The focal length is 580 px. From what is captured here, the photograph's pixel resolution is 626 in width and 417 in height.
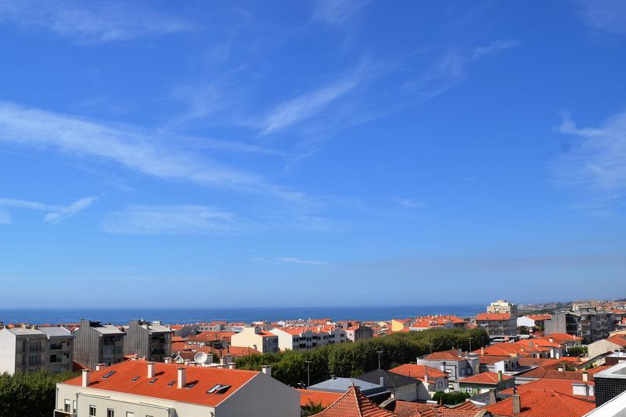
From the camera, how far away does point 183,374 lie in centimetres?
3875

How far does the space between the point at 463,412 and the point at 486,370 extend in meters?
46.7

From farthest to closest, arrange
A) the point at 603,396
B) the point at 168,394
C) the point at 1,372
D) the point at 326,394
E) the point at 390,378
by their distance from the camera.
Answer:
the point at 1,372, the point at 390,378, the point at 326,394, the point at 168,394, the point at 603,396

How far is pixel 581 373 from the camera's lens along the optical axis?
56.4 meters

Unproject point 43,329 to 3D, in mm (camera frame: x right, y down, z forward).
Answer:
(-37426, 16775, 78915)

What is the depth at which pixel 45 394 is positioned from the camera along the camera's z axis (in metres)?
52.7

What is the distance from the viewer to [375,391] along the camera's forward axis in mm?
50702

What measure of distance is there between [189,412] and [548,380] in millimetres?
32953

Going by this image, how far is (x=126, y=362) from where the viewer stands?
1865 inches

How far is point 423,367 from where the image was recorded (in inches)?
2799

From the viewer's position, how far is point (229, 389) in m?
36.0

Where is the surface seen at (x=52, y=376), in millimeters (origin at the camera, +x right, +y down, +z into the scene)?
(-25847, 16684, 56297)

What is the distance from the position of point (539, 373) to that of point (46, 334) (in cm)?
6129

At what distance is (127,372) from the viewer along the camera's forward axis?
44360 mm

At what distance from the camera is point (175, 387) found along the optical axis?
38.8 metres

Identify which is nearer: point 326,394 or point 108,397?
point 108,397

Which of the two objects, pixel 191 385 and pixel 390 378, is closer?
pixel 191 385

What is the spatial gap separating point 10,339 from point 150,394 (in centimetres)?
4148

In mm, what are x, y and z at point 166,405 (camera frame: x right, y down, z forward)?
(-9391, 12632, 36496)

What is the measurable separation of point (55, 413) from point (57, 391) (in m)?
1.97

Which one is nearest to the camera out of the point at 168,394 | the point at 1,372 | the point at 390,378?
the point at 168,394

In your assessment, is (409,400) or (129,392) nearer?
(129,392)

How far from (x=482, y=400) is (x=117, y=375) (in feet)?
102
